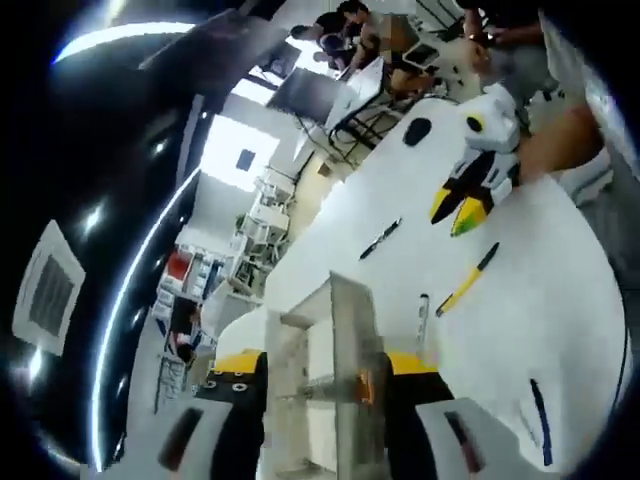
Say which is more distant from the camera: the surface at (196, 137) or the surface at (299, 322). The surface at (196, 137) is further away.
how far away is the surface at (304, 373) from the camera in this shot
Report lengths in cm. Maybe 24.9 centimetres.
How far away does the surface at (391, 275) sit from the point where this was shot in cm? That's 41.2 centimetres.
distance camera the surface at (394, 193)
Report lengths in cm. Around 48.8 centimetres.
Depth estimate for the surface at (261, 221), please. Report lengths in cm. About 373.5 centimetres from the camera.
